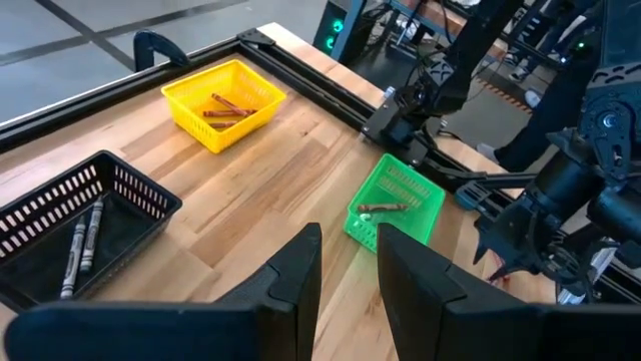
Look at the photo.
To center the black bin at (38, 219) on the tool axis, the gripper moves 29 cm to the left and 9 cm down.
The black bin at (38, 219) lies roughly 36 cm from the fingertips.
